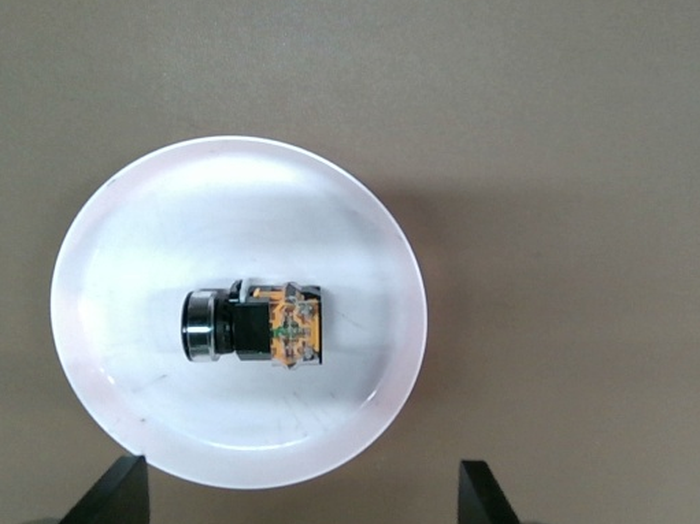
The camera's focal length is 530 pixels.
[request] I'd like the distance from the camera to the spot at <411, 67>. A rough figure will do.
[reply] The camera sees the spot at <411, 67> at a depth of 253 millimetres.
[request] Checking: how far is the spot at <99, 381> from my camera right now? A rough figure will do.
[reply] The range from the camera to the spot at <99, 381> is 274 millimetres.
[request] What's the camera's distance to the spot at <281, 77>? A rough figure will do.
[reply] In this image, the depth of the spot at <281, 77> is roughly 253 millimetres.
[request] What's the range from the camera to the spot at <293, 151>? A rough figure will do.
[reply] The estimated depth of the spot at <293, 151> from the camera is 242 millimetres.
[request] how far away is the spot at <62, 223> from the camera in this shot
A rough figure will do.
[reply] The estimated depth of the spot at <62, 223> from the camera is 266 millimetres.
